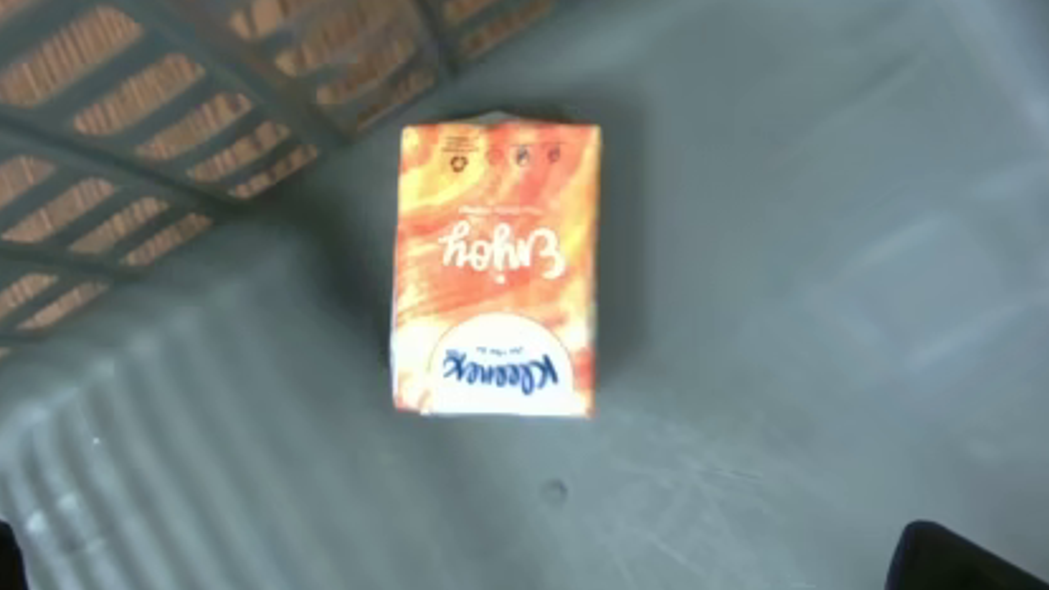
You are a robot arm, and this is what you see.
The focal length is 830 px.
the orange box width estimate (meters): 0.050
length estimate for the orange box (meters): 0.073
